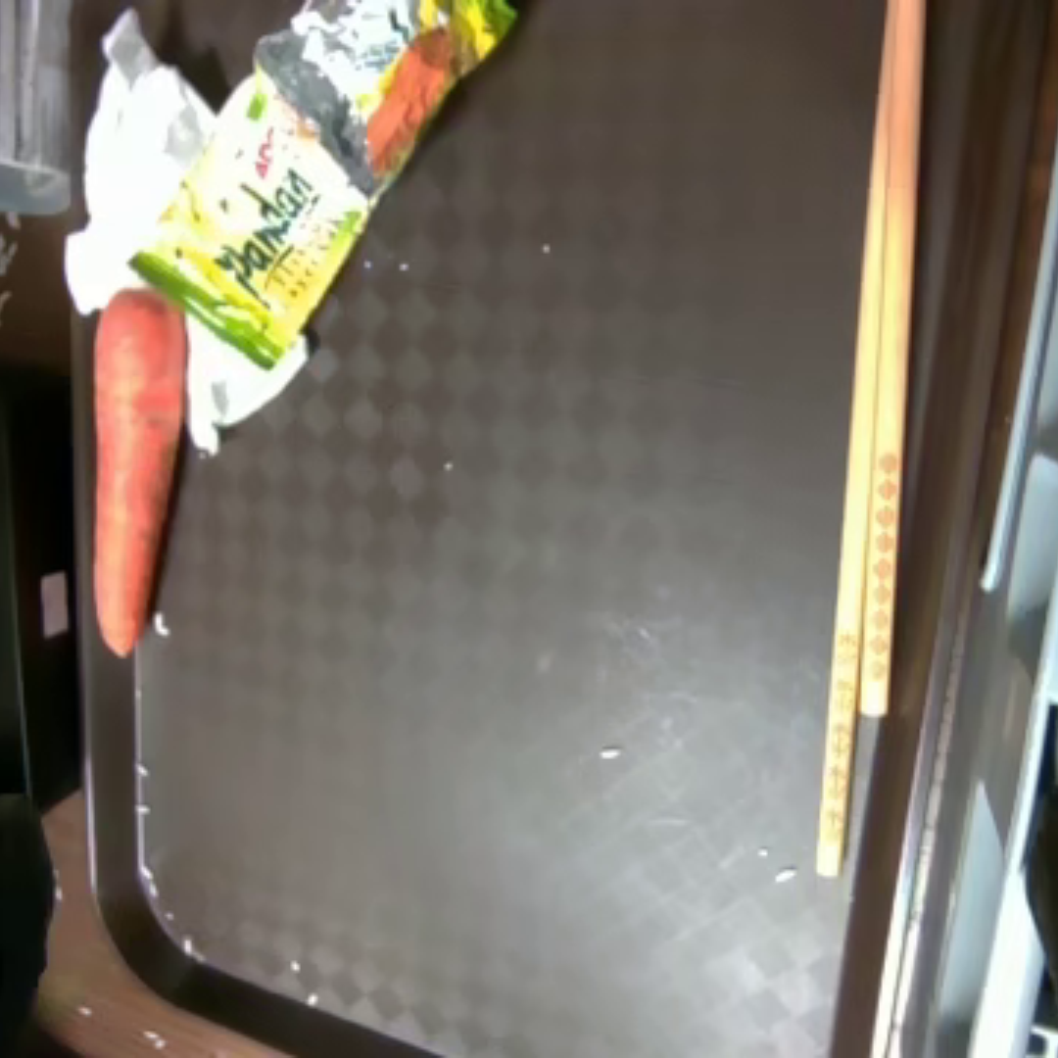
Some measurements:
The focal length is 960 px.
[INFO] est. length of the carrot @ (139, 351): 12.5 cm.
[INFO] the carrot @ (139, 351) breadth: 2.5 cm.
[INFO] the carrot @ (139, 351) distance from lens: 31.5 cm.
